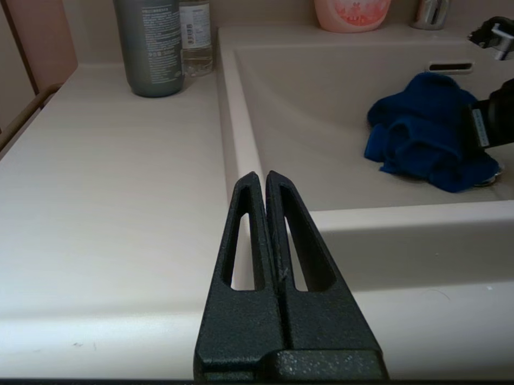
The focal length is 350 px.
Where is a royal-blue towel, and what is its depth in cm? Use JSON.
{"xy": [425, 132], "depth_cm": 38.7}
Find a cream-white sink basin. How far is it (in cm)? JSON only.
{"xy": [317, 136], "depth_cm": 47.6}
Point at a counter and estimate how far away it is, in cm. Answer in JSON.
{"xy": [73, 190], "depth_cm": 31.1}
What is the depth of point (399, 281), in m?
0.20
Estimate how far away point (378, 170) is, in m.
0.43
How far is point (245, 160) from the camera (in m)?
0.22
